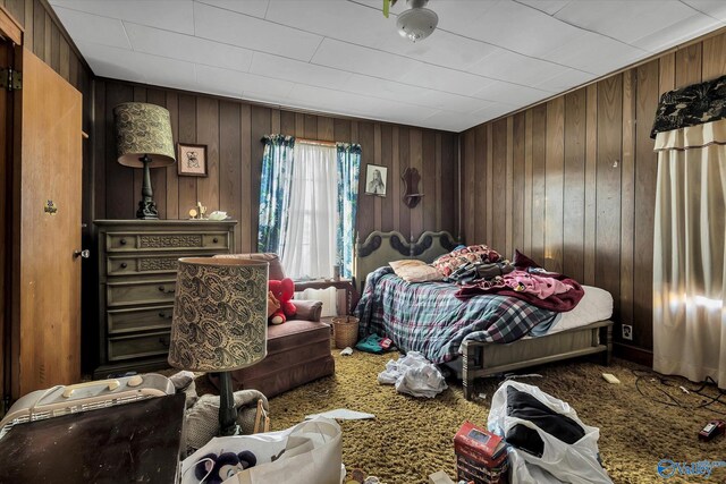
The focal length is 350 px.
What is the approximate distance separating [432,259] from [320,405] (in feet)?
9.02

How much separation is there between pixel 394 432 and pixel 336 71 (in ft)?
9.03

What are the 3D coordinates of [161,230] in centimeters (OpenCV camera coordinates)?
(-159, -9, 273)

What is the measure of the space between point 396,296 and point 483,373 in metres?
1.22

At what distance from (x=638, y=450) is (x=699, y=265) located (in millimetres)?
1572

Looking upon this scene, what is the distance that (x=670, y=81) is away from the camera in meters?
2.66

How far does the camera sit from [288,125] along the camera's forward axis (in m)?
3.84

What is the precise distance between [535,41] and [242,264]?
2624 millimetres

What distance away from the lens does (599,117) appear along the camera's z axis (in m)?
3.14

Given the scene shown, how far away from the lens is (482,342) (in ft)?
7.46

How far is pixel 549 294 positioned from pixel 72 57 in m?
3.93

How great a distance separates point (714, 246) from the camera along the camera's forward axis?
2.42 m

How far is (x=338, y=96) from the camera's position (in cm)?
351

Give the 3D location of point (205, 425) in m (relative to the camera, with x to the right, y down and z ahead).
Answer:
(-0.59, 0.69, 1.30)

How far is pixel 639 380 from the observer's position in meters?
2.54

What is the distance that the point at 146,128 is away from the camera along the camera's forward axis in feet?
9.11

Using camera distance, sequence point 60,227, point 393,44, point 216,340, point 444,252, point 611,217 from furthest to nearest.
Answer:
point 444,252 → point 611,217 → point 393,44 → point 60,227 → point 216,340

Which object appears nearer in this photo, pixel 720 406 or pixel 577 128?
pixel 720 406

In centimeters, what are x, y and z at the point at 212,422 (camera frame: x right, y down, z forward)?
(-57, 68, 131)

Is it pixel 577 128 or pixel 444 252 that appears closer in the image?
pixel 577 128

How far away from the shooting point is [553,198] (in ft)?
11.8

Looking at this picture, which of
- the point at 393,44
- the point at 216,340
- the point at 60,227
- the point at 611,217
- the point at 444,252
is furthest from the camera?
the point at 444,252

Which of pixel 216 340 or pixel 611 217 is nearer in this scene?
pixel 216 340
